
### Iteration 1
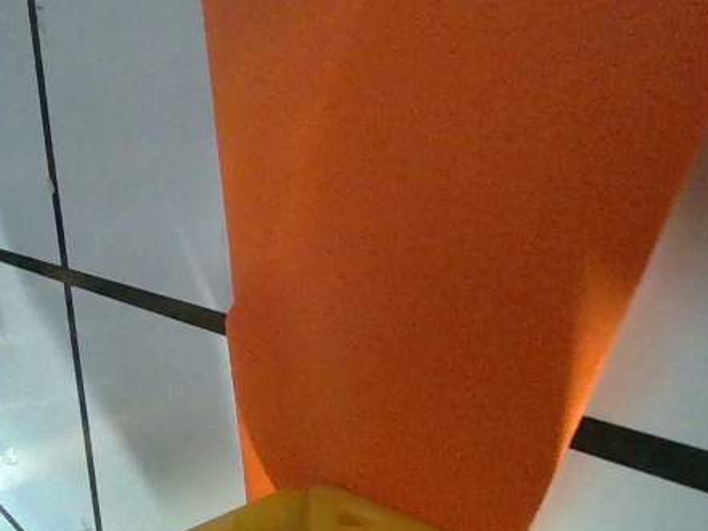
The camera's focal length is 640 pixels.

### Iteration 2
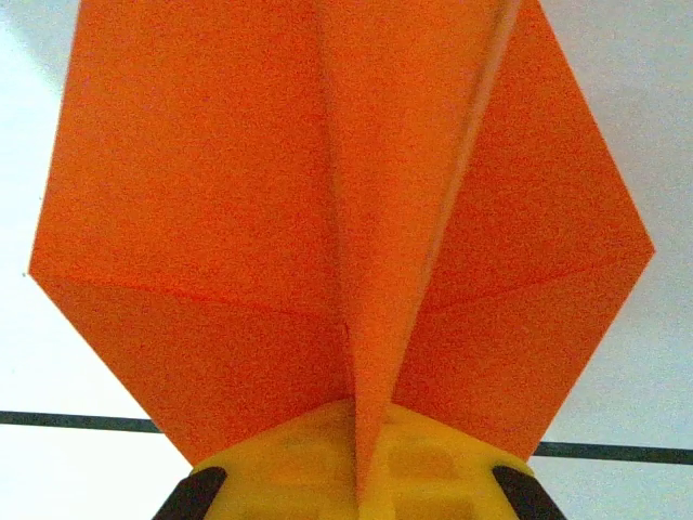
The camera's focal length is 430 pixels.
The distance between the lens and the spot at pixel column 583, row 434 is 9.5 centimetres.
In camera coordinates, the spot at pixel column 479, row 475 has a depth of 6.1 centimetres.
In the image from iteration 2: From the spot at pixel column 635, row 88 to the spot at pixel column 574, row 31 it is 1.5 centimetres.
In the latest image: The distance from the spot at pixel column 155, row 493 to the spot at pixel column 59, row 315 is 5.2 centimetres.
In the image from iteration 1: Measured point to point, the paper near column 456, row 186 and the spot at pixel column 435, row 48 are 1.4 centimetres apart.
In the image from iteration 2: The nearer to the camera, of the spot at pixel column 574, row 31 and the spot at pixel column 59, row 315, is the spot at pixel column 574, row 31.
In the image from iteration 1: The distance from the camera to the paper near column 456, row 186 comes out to 6.6 centimetres.
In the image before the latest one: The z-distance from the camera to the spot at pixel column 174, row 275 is 11.1 centimetres.
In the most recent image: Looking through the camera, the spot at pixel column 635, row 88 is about 7.5 centimetres away.
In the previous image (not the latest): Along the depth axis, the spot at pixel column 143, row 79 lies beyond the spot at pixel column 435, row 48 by 4.2 centimetres.
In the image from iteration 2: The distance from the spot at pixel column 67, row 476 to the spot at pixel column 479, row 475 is 10.9 centimetres.
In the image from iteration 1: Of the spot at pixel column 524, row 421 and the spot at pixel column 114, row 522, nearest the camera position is the spot at pixel column 524, row 421.
